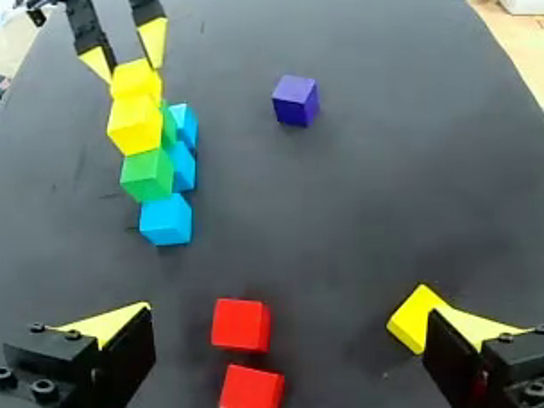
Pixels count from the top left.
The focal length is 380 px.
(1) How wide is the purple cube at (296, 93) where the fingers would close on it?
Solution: 38 mm
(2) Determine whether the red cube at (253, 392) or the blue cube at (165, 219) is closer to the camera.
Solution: the red cube
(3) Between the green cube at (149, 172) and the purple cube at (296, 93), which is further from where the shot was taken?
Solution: the purple cube
